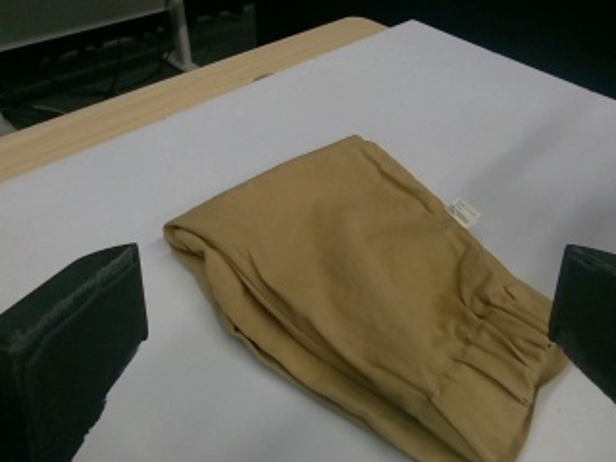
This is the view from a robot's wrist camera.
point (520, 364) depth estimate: 200 millimetres
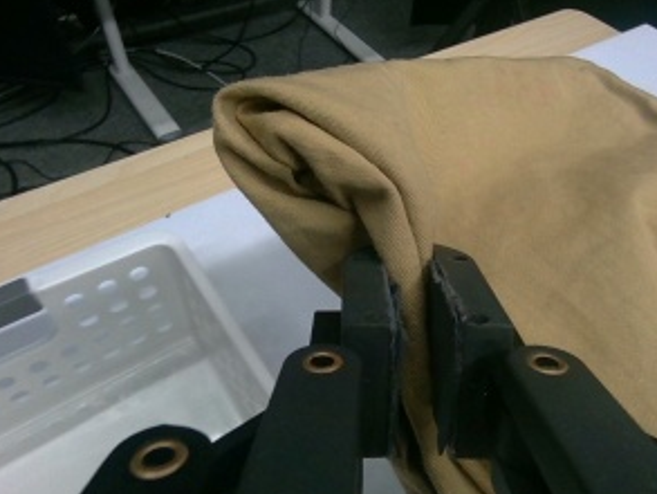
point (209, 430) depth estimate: 265 millimetres
